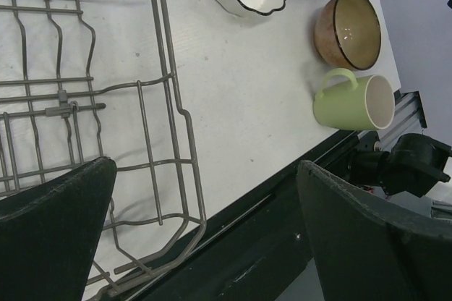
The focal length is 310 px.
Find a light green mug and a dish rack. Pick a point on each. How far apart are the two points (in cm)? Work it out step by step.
Light green mug: at (354, 105), depth ≈ 45.2 cm
Dish rack: at (58, 106), depth ≈ 31.0 cm
Difference in the image plane ≈ 35.8 cm
Depth difference = 45.2 - 31.0 = 14.2 cm
Total distance = √(difference in the image plane² + depth difference²) = √(35.8² + 14.2²) = 38.5 cm
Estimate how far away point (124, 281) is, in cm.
34.0
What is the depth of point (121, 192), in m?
0.344
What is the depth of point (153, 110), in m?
0.370
